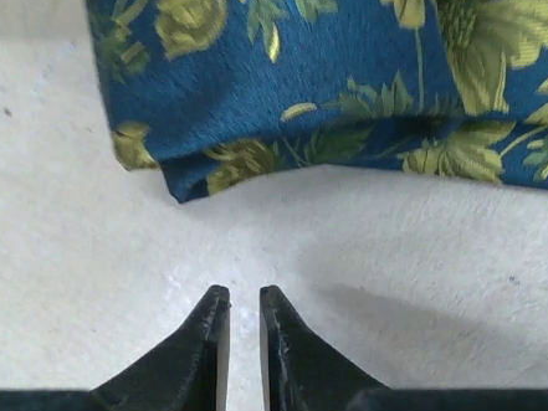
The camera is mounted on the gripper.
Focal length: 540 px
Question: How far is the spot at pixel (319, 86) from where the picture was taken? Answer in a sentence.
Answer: The spot at pixel (319, 86) has a depth from the camera of 10.1 cm.

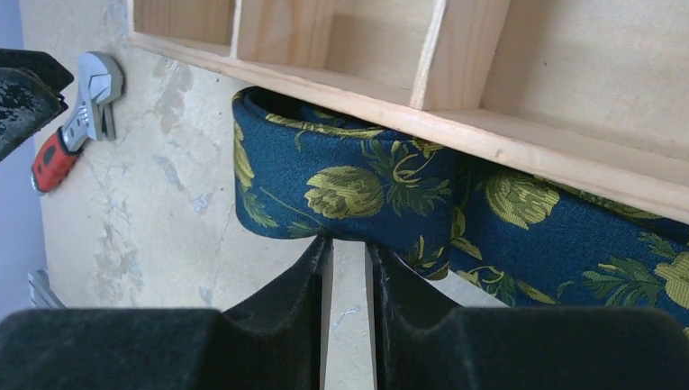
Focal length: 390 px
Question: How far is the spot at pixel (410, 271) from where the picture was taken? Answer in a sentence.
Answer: The spot at pixel (410, 271) has a depth from the camera of 10.1 cm.

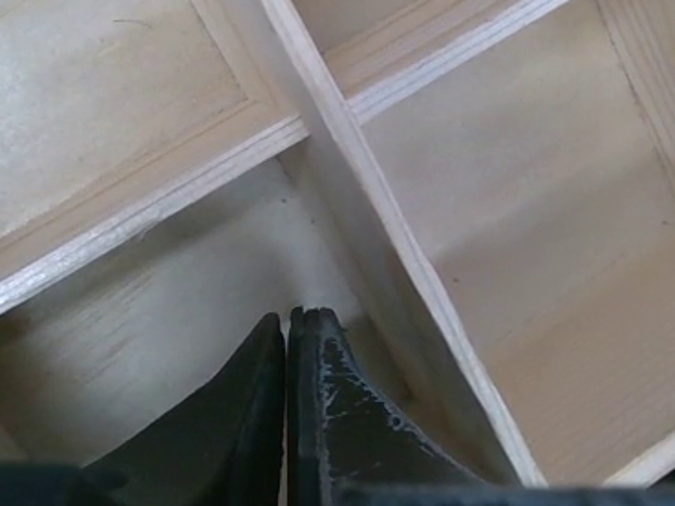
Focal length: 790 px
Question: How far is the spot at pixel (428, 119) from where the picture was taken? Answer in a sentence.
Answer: The spot at pixel (428, 119) has a depth from the camera of 16.2 cm.

